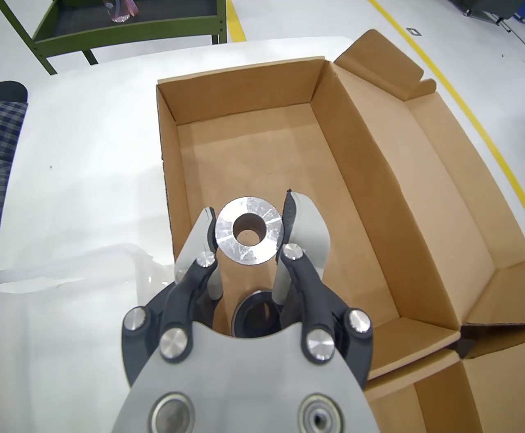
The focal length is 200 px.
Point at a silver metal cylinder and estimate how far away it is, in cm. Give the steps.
Pixel: (268, 226)
Edge pixels: (248, 197), (248, 264)
Apparent size = 264 - 197 = 67 px
Physical size: about 3.9 cm
Depth = focal length * physical size / apparent size = 200 * 3.9 / 67 = 11.6 cm
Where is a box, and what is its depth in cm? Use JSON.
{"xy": [425, 235], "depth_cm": 16.3}
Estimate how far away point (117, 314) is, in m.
0.197
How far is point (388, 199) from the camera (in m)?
0.190
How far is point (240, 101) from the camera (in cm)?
26.2
